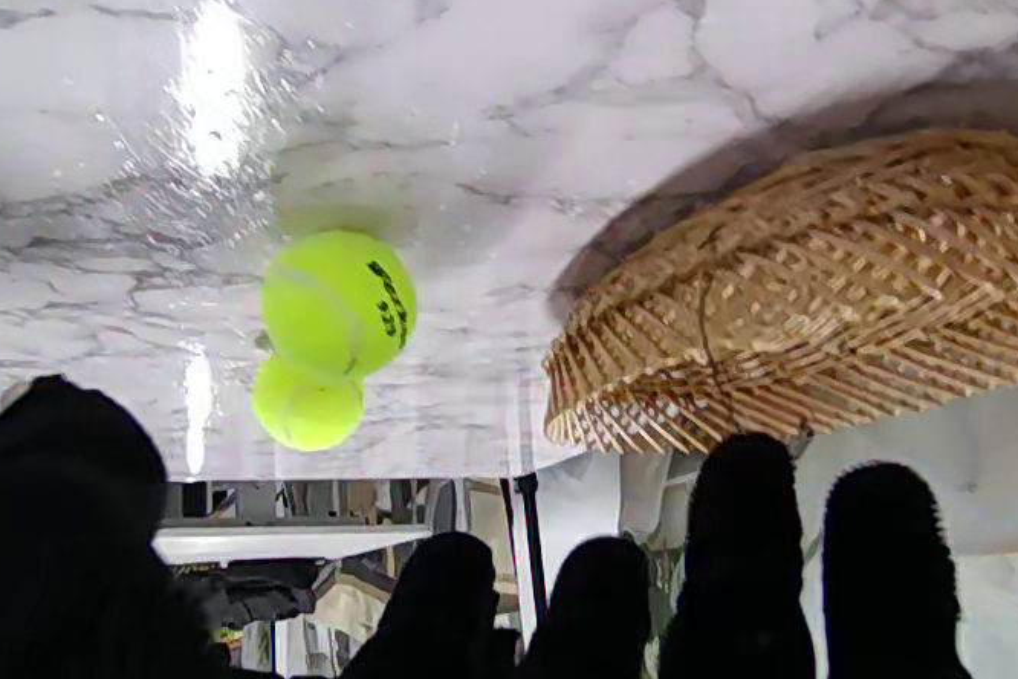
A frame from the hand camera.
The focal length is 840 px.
Q: Which vertical line of a 3x3 composition grid lies farther from the tennis ball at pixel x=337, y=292: right or left?
A: right
Q: If this photo were printed across a two-page spread, which page would the tennis ball be on, right or left?
A: left
